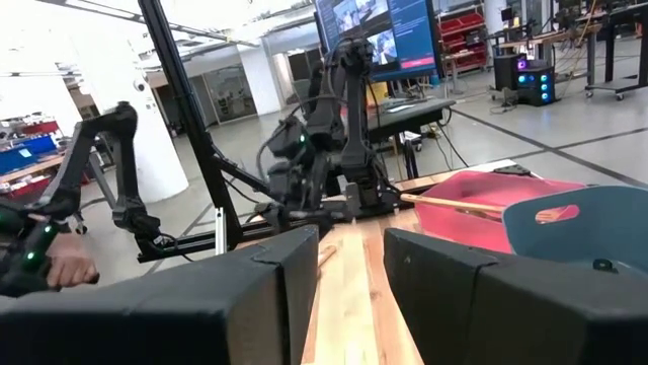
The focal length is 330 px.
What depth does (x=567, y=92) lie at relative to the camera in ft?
15.25

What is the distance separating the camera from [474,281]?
0.200 feet

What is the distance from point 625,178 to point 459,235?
2501mm

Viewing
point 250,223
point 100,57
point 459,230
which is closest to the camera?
point 459,230

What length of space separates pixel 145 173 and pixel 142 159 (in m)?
0.18

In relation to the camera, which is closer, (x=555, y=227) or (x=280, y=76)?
(x=555, y=227)

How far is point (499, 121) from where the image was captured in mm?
4245

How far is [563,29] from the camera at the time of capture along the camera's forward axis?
13.976ft

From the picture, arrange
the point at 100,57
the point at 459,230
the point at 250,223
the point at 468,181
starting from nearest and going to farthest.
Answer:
the point at 459,230, the point at 468,181, the point at 250,223, the point at 100,57

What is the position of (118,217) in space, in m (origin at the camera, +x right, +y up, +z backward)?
(-0.511, -0.083, -0.809)

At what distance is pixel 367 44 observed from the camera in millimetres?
749

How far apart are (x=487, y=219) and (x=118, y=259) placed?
3.37 metres

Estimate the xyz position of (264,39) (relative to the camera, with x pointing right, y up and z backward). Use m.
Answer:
(-0.947, 2.294, -5.167)

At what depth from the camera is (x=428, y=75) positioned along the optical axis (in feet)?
3.29

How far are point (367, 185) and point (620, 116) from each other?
13.059 ft

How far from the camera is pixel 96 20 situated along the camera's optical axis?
363.2 centimetres

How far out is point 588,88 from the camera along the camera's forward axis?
415.3cm

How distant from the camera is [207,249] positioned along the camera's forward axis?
86.8 cm

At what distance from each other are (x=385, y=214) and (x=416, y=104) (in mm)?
619

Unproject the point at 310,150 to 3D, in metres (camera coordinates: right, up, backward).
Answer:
(-0.026, 0.060, -0.591)

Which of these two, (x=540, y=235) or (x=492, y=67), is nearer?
(x=540, y=235)

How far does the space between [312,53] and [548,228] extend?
5.11m

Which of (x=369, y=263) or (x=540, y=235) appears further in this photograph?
(x=369, y=263)
